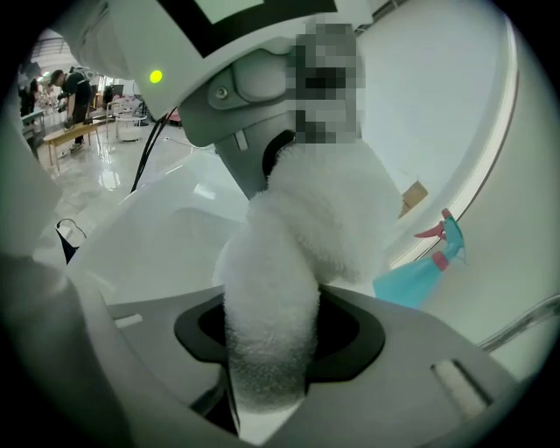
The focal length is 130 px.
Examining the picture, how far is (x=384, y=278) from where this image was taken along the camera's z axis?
0.173m
